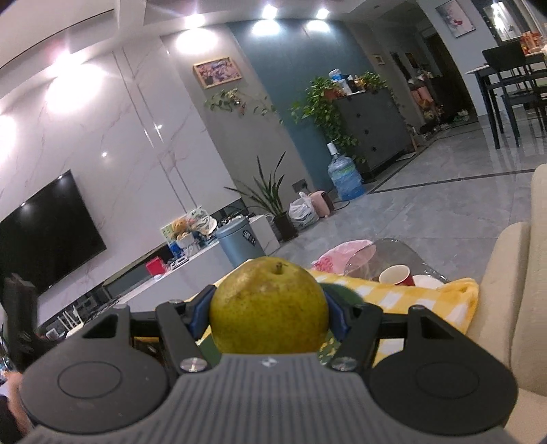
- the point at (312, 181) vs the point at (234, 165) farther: The point at (312, 181).
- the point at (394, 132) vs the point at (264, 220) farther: The point at (394, 132).
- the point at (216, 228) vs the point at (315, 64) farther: The point at (315, 64).
